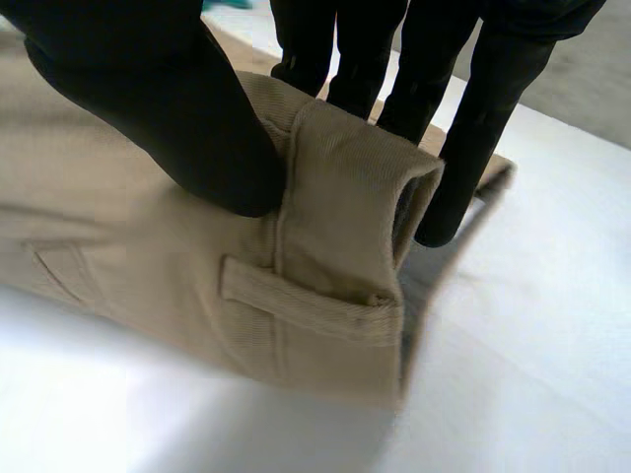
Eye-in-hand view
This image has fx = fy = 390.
**Question:** What is the distance between the camera and the point at column 359, row 439? Tell me briefly.
**Answer:** 160 mm from the camera.

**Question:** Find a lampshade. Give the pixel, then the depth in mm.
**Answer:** I can't see the lampshade here.

**Question:** How far does the point at column 487, row 446 lie from the point of view of this shot? Tell me briefly.
**Answer:** Roughly 164 mm from the viewpoint.

